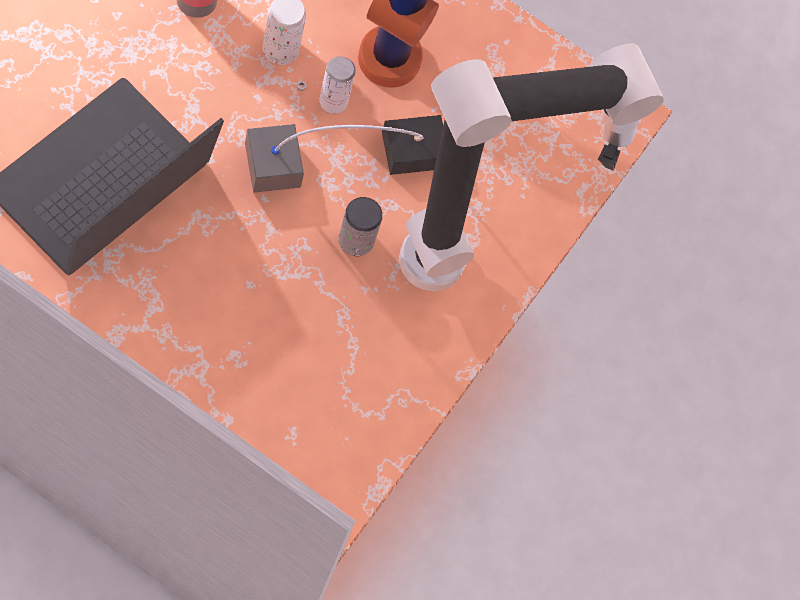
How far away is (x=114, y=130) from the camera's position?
3.83 meters

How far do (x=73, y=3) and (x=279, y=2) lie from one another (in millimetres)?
404

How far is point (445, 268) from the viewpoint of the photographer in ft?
12.27

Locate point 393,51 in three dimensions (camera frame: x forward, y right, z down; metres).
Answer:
(3.870, -0.012, -0.453)

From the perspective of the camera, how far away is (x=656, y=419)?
4.51 meters

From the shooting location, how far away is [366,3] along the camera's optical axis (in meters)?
4.01

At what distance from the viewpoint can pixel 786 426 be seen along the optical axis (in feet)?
14.93

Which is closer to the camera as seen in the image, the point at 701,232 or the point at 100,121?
the point at 100,121

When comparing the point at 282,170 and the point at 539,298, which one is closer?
the point at 282,170

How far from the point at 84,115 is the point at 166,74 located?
175 millimetres

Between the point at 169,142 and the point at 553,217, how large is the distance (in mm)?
713

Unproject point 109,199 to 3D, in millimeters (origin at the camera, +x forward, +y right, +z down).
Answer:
(3782, -517, -179)

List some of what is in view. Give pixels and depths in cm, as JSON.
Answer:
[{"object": "can", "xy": [360, 226], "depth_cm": 370.8}]

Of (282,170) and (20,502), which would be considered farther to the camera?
(20,502)

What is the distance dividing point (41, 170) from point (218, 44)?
0.42 metres

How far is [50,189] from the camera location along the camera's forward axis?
148.56 inches

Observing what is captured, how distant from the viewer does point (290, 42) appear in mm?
3856

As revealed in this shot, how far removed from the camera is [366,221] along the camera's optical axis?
3.71m
